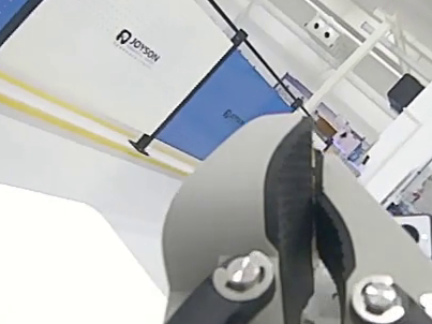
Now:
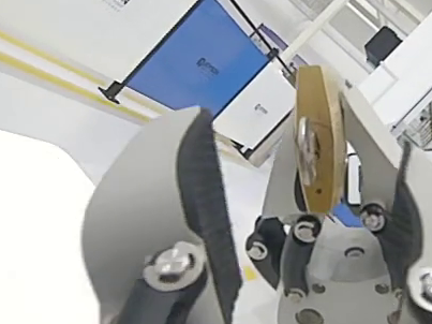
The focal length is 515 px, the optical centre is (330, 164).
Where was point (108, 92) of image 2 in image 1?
[139, 145]
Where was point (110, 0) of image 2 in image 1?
[142, 58]
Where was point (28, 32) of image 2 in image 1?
[64, 89]
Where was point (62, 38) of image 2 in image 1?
[96, 93]
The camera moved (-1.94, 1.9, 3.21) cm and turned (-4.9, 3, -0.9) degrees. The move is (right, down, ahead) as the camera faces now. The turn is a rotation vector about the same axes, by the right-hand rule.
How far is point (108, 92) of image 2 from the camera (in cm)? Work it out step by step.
In image 1: (139, 145)
Lens distortion: small
Without the rotation = (139, 145) rotated by (4.9, -3, 0.9) degrees = (107, 96)
Disparity in y = 96 - 92 = 4 px, too small to triangulate
Estimated depth ≈ 355.7 cm
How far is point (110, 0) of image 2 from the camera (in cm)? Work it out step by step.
In image 1: (142, 58)
Lens distortion: small
Without the rotation = (142, 58) rotated by (4.9, -3, 0.9) degrees = (108, 5)
Disparity in y = 5 - 0 = 5 px, too small to triangulate
Estimated depth ≈ 302.2 cm
